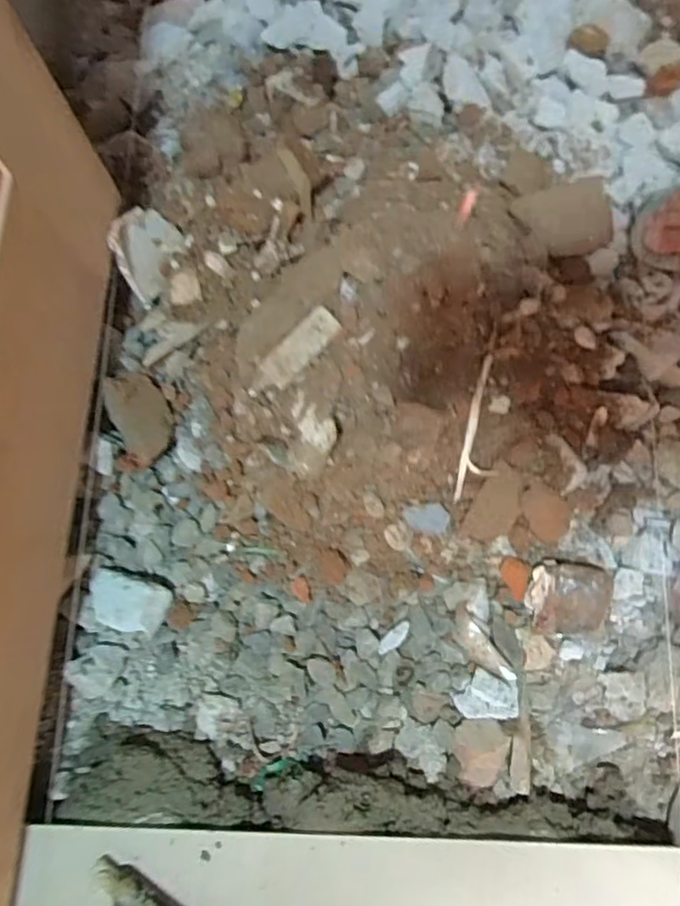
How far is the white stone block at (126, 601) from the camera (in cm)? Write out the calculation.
Edges: (89, 584), (169, 609)
Physical size ≈ 9.0 cm
Size in pixels = sqrt((169 - 89)^2 + (609 - 584)^2) = 84 px
Focal length ≈ 590 px
Distance from the camera = focal length * physical size / size in pixels = 590 * 9.0 / 84 = 63.2 cm
